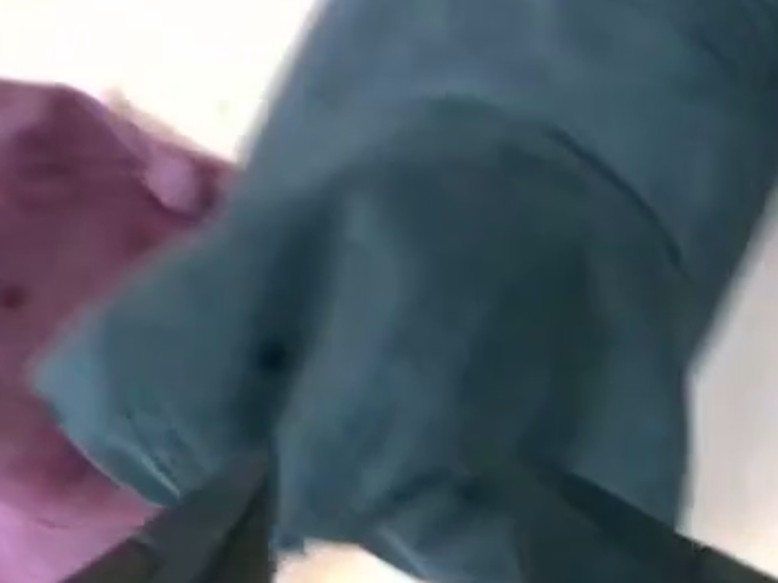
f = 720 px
Horizontally speaking, does the grey hat seen at 519,291 need to move left or right to be in the middle of the image? Format: JSON
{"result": "left"}
up or down in the image to move the gripper away from the grey hat seen at 519,291? Format: JSON
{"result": "down"}
